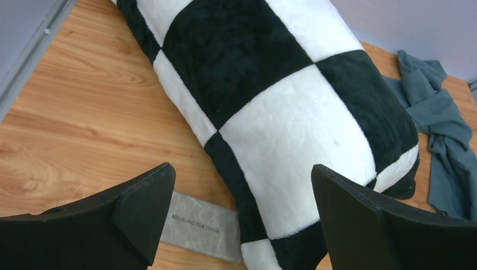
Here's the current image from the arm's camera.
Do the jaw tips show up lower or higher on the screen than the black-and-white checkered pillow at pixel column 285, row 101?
In the photo, the jaw tips appear lower than the black-and-white checkered pillow at pixel column 285, row 101.
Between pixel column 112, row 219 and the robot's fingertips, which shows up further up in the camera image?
The robot's fingertips are further up in the camera image.
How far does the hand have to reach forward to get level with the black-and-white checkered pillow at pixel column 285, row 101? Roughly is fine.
12 centimeters in the pointing direction.
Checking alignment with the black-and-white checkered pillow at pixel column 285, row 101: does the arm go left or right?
Easy: right.
